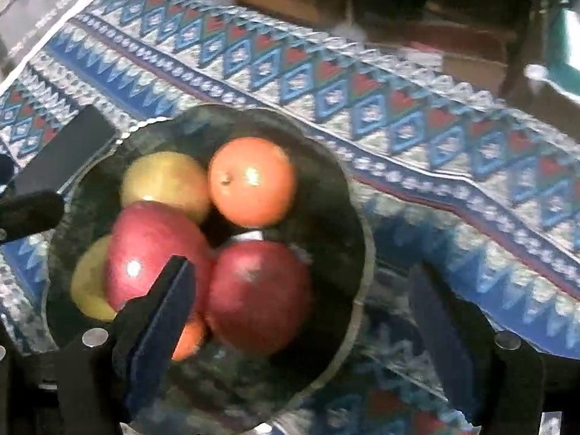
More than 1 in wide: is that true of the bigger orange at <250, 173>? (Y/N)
Y
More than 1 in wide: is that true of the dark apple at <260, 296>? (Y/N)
Y
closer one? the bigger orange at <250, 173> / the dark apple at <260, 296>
dark apple
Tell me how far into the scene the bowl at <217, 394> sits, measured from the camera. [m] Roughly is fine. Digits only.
0.22
